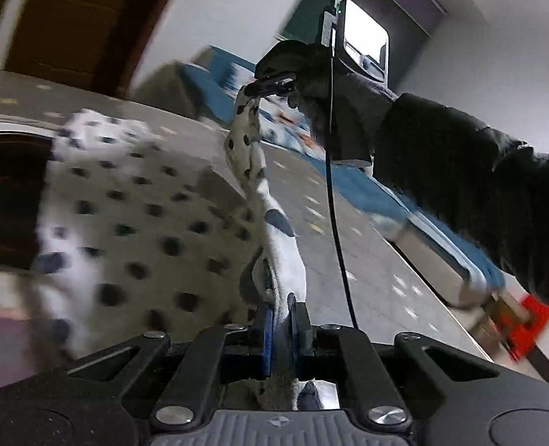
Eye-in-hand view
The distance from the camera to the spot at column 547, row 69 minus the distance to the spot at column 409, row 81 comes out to -127.2 cm.
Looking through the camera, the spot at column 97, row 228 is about 30.6 cm away.
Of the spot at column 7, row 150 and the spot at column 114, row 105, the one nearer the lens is the spot at column 7, row 150.
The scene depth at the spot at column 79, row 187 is 34.1 cm.
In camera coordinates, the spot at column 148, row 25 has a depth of 188.8 cm.
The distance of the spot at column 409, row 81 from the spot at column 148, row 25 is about 298.6 cm.
